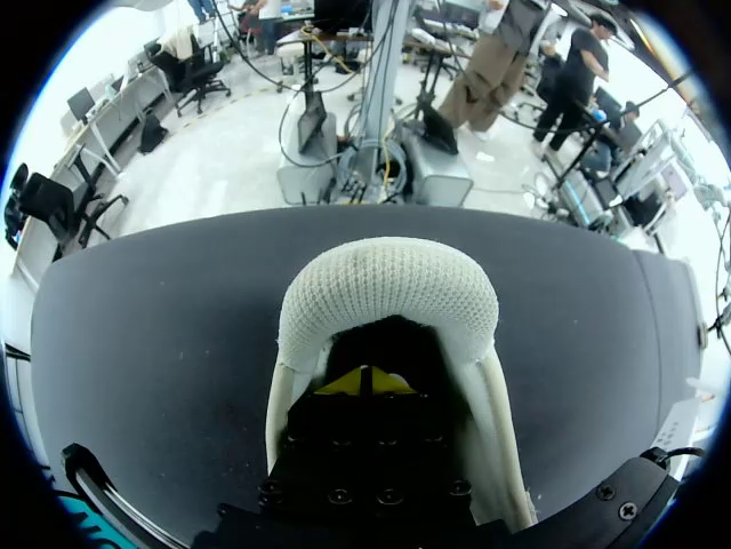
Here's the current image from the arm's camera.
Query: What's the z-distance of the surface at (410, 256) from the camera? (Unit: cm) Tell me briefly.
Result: Close to 6.3 cm.
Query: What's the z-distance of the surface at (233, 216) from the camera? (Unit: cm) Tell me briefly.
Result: Close to 17.6 cm.
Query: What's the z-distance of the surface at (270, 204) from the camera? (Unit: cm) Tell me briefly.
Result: Close to 109.1 cm.
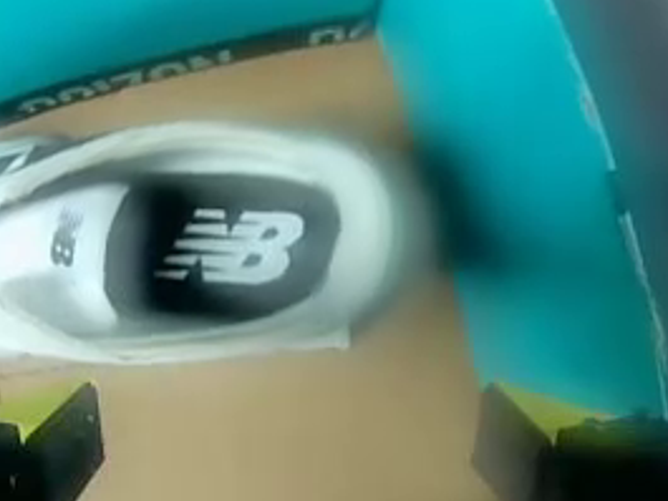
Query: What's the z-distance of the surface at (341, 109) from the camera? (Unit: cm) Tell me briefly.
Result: Close to 25.9 cm.
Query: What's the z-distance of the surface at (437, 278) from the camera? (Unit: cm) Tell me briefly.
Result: Close to 25.8 cm.
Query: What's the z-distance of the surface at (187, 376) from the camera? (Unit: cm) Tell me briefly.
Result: Close to 24.9 cm.
